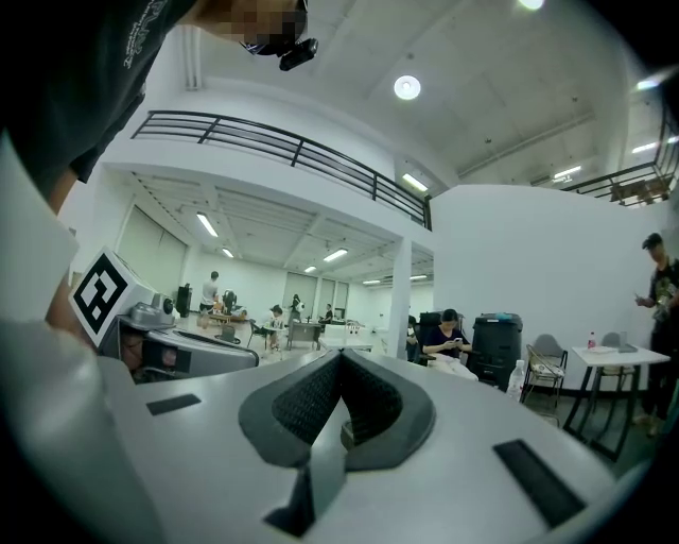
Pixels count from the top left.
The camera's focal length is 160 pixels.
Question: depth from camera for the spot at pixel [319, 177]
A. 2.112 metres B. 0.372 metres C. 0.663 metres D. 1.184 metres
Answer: A.

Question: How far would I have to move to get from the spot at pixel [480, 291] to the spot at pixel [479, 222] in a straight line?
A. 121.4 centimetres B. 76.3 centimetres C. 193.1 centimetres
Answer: A.

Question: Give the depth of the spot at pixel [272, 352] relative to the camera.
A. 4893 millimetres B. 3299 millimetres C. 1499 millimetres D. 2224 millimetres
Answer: B.

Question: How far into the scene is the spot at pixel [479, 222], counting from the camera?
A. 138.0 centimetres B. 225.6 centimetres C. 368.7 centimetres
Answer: B.

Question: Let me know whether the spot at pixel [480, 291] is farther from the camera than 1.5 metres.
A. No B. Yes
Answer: B.

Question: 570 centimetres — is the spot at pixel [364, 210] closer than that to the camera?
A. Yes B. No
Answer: A.

